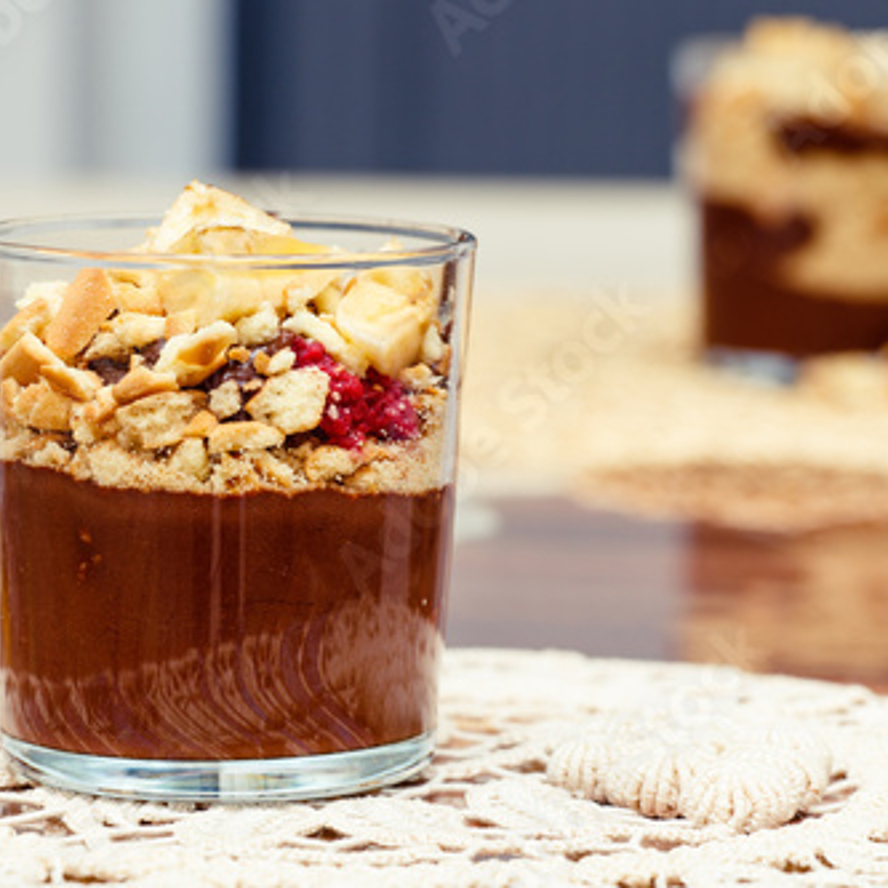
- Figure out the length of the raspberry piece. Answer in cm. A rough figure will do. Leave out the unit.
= 2
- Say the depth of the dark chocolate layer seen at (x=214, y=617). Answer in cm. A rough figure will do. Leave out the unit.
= 52
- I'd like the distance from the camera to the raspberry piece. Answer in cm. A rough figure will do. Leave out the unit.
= 52
